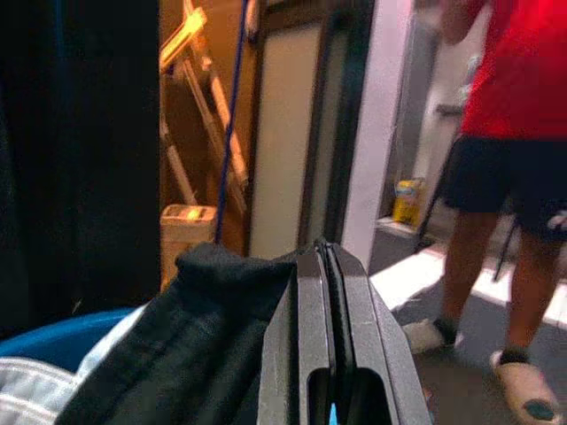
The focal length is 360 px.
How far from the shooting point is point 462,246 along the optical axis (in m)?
1.101

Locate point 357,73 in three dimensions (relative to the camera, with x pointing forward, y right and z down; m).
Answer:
(1.028, 0.219, -0.388)

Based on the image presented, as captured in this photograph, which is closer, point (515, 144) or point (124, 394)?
point (124, 394)

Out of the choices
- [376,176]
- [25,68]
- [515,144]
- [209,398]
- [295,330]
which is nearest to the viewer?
[295,330]

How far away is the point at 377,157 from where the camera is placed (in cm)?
123.0

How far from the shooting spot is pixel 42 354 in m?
0.310

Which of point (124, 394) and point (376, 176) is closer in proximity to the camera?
point (124, 394)

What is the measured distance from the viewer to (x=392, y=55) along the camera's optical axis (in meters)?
1.132

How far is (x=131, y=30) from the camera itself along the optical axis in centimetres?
34.6

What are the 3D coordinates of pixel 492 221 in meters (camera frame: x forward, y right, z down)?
(1.051, 0.622, 0.037)

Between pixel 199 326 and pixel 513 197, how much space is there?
110.6 centimetres

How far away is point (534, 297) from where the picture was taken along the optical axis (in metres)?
1.011

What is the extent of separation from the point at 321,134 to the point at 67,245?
2.593ft

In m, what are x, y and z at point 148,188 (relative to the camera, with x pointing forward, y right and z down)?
(0.400, -0.148, -0.023)

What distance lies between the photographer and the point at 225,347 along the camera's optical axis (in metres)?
0.109

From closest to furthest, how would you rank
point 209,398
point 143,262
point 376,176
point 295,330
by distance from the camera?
point 295,330, point 209,398, point 143,262, point 376,176

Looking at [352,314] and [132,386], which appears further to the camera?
[132,386]

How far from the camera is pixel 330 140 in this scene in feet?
3.481

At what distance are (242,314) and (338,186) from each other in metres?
1.029

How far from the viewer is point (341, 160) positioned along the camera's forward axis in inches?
43.02

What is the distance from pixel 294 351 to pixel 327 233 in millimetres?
1104

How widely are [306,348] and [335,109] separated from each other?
3.385 feet

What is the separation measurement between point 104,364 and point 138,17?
338 millimetres
